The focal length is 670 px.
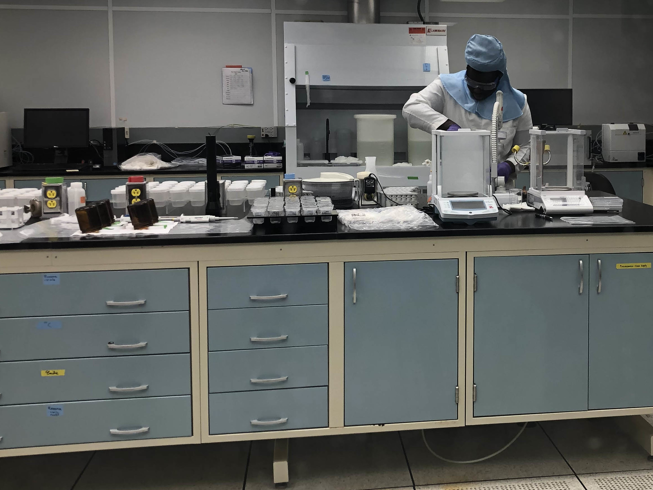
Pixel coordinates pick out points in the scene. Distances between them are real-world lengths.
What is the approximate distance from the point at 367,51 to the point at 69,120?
2.34 m

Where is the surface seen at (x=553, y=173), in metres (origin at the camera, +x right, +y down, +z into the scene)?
(0.92, -0.29, 2.65)

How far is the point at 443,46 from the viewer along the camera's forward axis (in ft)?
16.4

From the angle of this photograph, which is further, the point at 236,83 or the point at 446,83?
the point at 236,83

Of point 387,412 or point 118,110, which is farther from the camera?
point 118,110

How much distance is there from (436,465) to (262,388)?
2.39 ft

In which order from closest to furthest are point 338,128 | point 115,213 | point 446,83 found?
1. point 115,213
2. point 446,83
3. point 338,128

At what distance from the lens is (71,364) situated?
7.38ft

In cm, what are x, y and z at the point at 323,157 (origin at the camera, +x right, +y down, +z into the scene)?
(-2, -66, 507)

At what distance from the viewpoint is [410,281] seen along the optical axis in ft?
7.64

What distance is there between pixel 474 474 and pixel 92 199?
3616 millimetres

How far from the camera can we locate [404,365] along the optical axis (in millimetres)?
2354

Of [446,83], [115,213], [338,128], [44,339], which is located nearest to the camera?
[44,339]

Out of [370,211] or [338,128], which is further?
[338,128]

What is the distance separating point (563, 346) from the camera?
2.38 metres

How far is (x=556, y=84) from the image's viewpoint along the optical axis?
224 inches

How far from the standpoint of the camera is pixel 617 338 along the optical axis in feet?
7.83

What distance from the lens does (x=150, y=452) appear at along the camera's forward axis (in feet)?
8.62

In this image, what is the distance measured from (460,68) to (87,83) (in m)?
3.03

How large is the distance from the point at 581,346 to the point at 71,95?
4533mm

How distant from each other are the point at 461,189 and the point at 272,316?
2.89 feet

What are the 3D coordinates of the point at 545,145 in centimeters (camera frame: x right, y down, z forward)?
(89, -40, 266)

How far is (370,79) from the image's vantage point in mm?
4835
